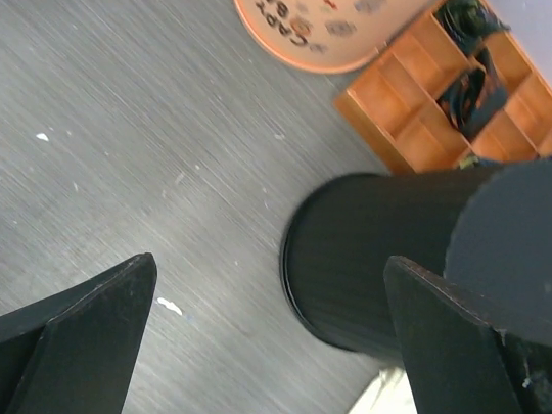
From the camera, how far is pixel 475,286? (in cm) No need to be exact. Reply in plain English.
Answer:
I'd say 26 cm.
Please report the distance between the lens and pixel 282,218. (in cm) No need to be exact. Reply in plain English.
Answer:
Roughly 51 cm from the viewpoint.
Which one is more distant from the lens: pixel 67,84 or pixel 450,240? Reply in plain English.
Answer:
The farther one is pixel 67,84.
Which would the camera see as farther away: pixel 415,127 or pixel 447,221? Reply in plain English.
Answer:
Pixel 415,127, I'd say.
how far is it pixel 447,221 to pixel 351,50
(in cm) No need to be exact. Reply in plain English.
Answer:
Looks like 29 cm.
